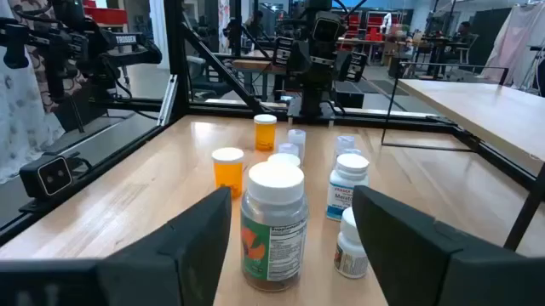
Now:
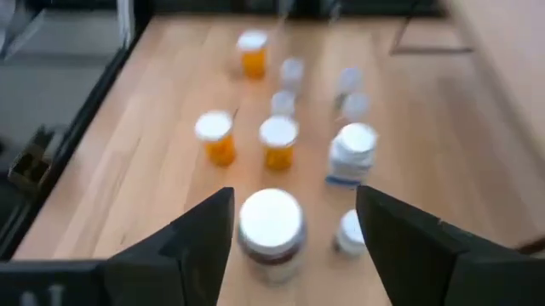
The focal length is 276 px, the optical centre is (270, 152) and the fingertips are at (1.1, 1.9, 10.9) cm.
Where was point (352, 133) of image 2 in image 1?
[348, 157]
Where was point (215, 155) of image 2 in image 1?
[225, 173]
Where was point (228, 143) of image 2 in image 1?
[238, 170]
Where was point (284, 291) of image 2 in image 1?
[282, 297]
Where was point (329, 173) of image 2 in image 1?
[330, 204]
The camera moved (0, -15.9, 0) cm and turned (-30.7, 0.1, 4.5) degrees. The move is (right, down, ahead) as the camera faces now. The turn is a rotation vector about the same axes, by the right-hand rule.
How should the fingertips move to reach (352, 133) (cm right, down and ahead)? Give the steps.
Match in image 1: (348, 157)
Lens distortion: small
With the camera's turn undone = (348, 157) rotated by (30.7, -0.1, -4.5) degrees = (353, -13)
Shift in y = -13 − 133 = -146 px
Pixels from centre = -13 − 152 = -165 px
Depth = (focal length × move down − pixels from centre × move ahead) / shift = (276 × (-15.9) − (-165) × 0) / (-146) = (-4388.4 − 0) / (-146) = -4388.4 / (-146) = 30.1 cm
Right of the camera = (x − centre x) × depth / focal length = (352 − 270) × 30.1 / 276 = 8.9 cm
Down from the camera = (y − centre y) × depth / focal length = (133 − 152) × 30.1 / 276 = -2.1 cm
From the fingertips = (right, down, depth) − fingertips = (8.9, -2.1, 30.1) − (1.1, 1.9, 10.9) = (7.8, -4.0, 19.2) cm
Would closing now pinch that exact spot? no
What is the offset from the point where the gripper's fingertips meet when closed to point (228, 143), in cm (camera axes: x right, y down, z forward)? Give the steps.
Match in image 1: (238, 170)
Lens distortion: small
With the camera's turn undone = (238, 170) rotated by (30.7, -0.1, -4.5) degrees = (229, 15)
Shift in y = 15 − 143 = -128 px
Pixels from centre = 15 − 152 = -137 px
Depth = (focal length × move down − pixels from centre × move ahead) / shift = (276 × (-15.9) − (-137) × 0) / (-128) = (-4388.4 − 0) / (-128) = -4388.4 / (-128) = 34.3 cm
Right of the camera = (x − centre x) × depth / focal length = (228 − 270) × 34.3 / 276 = -5.2 cm
Down from the camera = (y − centre y) × depth / focal length = (143 − 152) × 34.3 / 276 = -1.1 cm
From the fingertips = (right, down, depth) − fingertips = (-5.2, -1.1, 34.3) − (1.1, 1.9, 10.9) = (-6.3, -3.0, 23.4) cm
Would closing now pinch that exact spot? no
